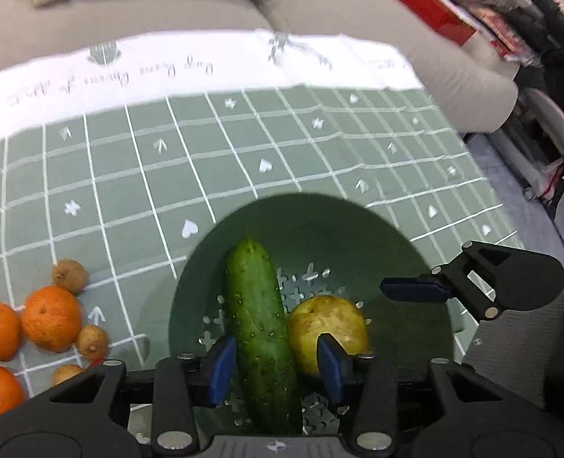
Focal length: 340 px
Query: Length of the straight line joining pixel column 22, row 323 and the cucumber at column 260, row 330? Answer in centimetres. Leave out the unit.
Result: 16.9
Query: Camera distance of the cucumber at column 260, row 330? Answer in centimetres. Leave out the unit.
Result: 20.8
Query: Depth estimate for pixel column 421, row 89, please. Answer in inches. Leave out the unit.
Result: 21.7
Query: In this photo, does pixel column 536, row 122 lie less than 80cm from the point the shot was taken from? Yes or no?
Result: no
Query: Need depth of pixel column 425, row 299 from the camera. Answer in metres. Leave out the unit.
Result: 0.203
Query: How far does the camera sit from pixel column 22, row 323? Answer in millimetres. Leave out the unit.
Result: 178
